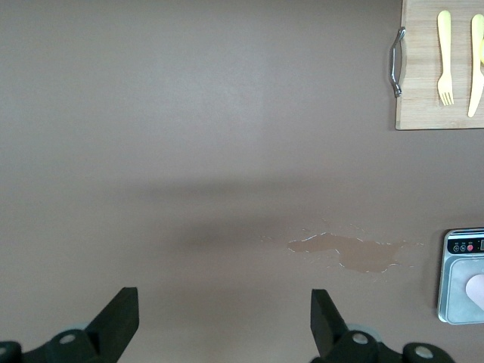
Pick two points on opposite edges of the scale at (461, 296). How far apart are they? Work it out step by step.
Actual size ~ 19.9 cm
Edge pixels: (460, 229), (460, 324)
Size in pixels = 324 - 229 = 95 px
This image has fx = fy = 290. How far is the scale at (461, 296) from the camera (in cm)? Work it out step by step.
Depth = focal length * actual size / size in pixels = 290 * 19.9 / 95 = 60.7 cm
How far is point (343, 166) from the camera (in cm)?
55.6
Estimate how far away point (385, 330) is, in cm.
62.7
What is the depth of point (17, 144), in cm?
50.8
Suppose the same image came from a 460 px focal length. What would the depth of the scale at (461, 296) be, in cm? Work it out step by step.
Depth = focal length * actual size / size in pixels = 460 * 19.9 / 95 = 96.4 cm
